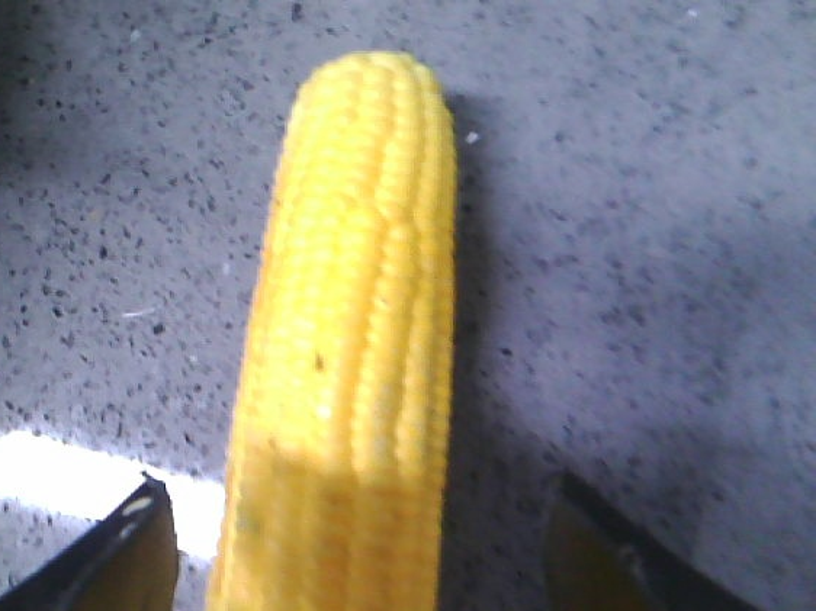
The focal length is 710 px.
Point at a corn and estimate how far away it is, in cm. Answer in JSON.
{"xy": [344, 379], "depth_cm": 14.1}
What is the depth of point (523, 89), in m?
0.194
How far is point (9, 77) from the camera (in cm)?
21.1
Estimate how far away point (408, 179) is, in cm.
15.1
